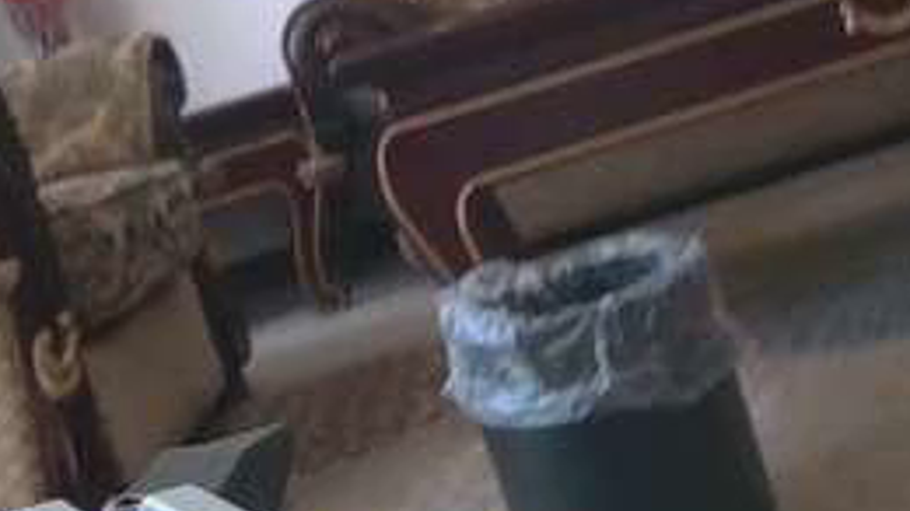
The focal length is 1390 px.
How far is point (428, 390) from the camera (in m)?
2.077
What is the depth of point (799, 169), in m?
2.945
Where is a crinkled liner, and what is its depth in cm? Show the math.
Location: (596, 327)
Endpoints: (450, 353), (716, 309)
Size in the image = √((716 - 450)² + (353 - 309)²) = 270 px
Real size ≈ 21.2 cm
Distance from the camera = focal length × real size / size in the image = 1390 × 21.2 / 270 = 109.1 cm
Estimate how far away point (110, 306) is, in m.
1.752
